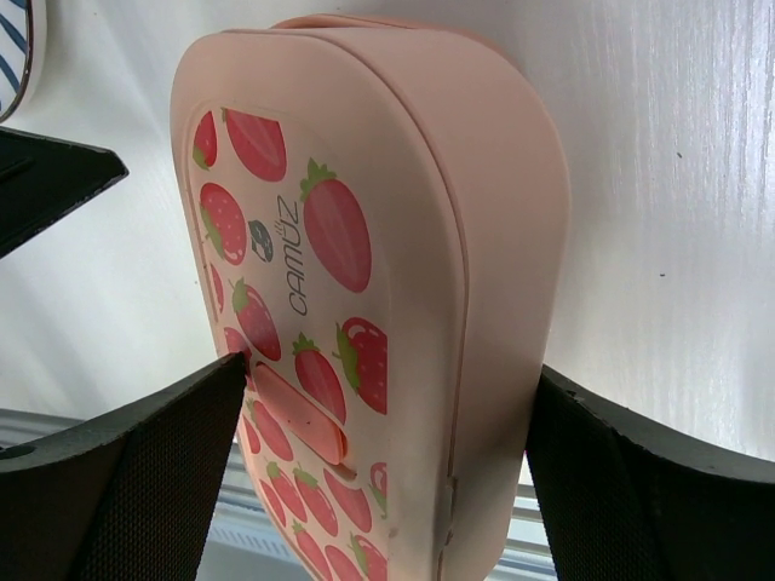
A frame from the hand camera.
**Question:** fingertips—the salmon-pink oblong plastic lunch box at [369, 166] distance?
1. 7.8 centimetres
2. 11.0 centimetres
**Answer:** 1

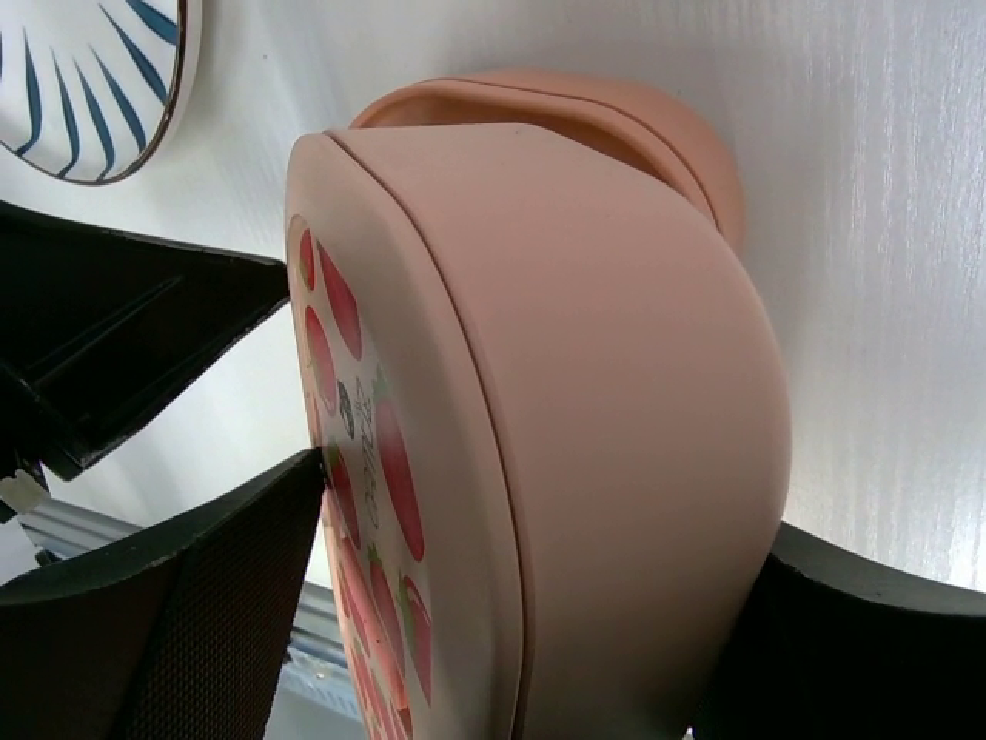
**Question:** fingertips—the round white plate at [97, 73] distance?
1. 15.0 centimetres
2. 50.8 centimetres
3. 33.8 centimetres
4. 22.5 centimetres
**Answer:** 4

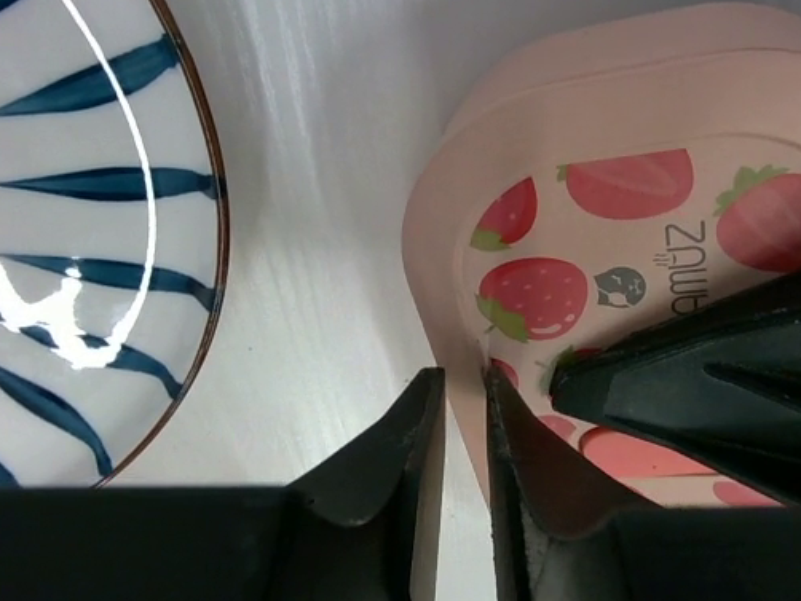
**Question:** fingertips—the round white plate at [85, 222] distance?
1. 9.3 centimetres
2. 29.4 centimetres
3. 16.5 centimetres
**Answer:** 1

